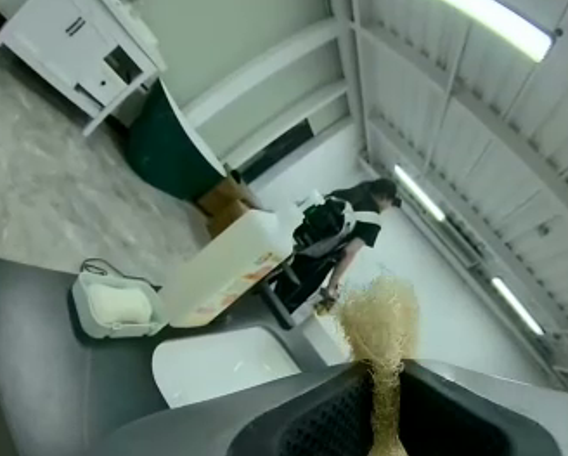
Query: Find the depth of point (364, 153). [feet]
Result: 16.4ft.
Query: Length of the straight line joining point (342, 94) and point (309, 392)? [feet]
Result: 14.8ft.
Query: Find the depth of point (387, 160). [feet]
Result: 15.1ft.
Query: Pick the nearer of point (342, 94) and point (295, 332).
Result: Point (295, 332).
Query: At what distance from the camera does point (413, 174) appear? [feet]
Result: 13.1ft.
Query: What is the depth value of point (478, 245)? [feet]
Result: 11.7ft.
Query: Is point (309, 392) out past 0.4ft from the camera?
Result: Nope.
